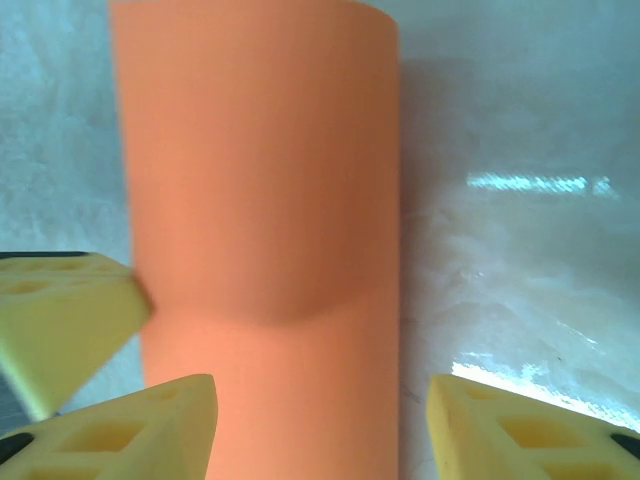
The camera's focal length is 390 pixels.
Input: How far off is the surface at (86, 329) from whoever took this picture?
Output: About 10.2 centimetres
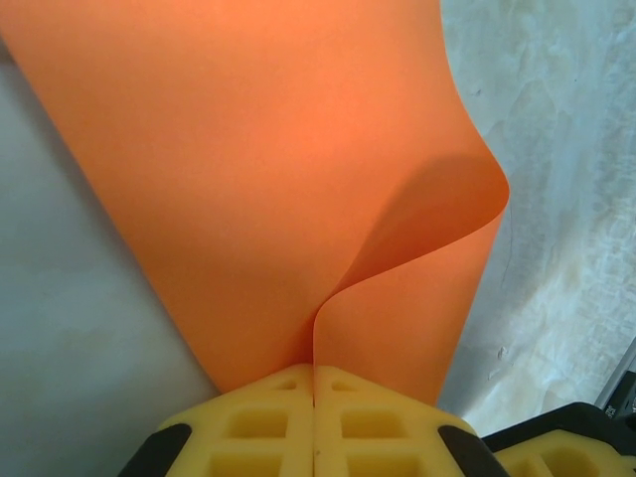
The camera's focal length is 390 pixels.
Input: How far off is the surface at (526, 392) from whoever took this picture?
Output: About 20.7 centimetres
